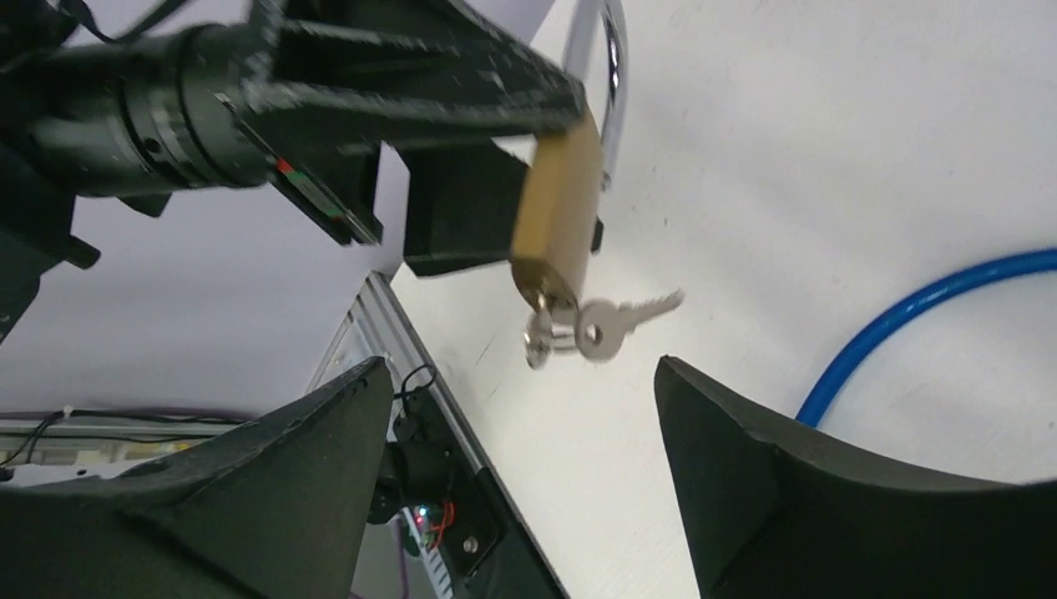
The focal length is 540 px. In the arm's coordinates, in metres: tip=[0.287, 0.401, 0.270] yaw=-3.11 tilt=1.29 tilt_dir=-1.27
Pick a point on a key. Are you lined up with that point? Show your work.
Key: at (607, 321)
Spot straight below the gripper: (812, 423)
Gap right in the picture ≈ 0.024 m, after correcting for the viewing angle (in raw pixels, the point is left of the landing spot)
Gap up in the picture ≈ 0.010 m
Picture right, in the arm's axes = (cos(yaw), sin(yaw)) = (cos(-3.11), sin(-3.11)) = (-1.000, -0.032)
Picture up, in the arm's axes = (-sin(yaw), cos(yaw)) = (0.032, -1.000)
Move = gap right × picture right + gap up × picture up = 0.024 × (-1.000, -0.032) + 0.010 × (0.032, -1.000) = (-0.024, -0.011) m
Goal = tip + move = (0.287, 0.401) + (-0.024, -0.011) = (0.263, 0.390) m
Distance to move = √((-0.024)² + (-0.011)²) = 0.026 m
Lined up (within 0.02 m)? 0.026 ≥ 0.02, so no
